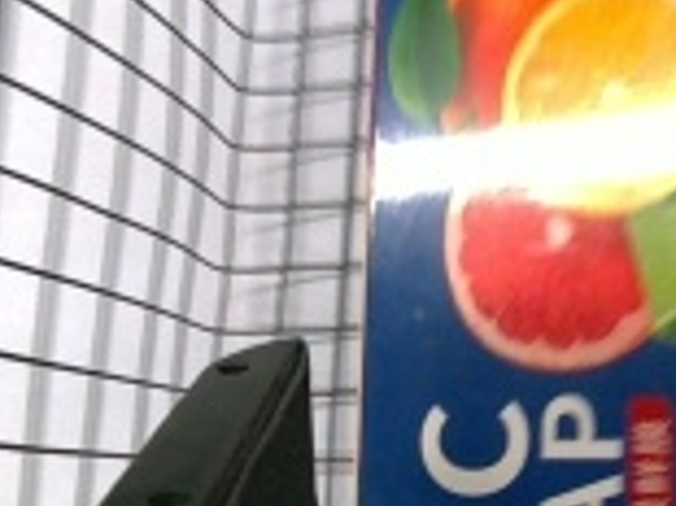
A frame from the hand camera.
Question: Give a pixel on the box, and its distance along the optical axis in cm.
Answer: (560, 473), 10.7 cm

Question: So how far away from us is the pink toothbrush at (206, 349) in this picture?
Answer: I'd need a view that shows the pink toothbrush, and this one doesn't.

